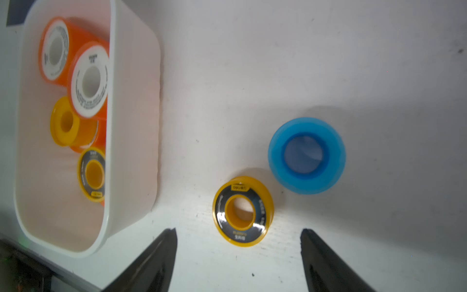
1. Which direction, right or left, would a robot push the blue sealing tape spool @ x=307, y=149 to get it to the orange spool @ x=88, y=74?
left
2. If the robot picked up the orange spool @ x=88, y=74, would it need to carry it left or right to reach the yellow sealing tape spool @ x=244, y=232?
right
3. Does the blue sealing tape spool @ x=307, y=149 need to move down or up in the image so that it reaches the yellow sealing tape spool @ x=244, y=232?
down
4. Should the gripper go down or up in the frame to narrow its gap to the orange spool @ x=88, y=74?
up
